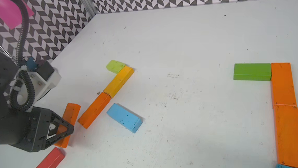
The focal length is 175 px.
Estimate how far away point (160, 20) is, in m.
0.57
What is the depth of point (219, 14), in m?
0.48
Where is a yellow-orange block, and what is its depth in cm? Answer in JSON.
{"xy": [118, 81], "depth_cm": 44.4}
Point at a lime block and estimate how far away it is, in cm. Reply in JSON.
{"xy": [115, 66], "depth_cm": 49.0}
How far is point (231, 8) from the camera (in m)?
0.48
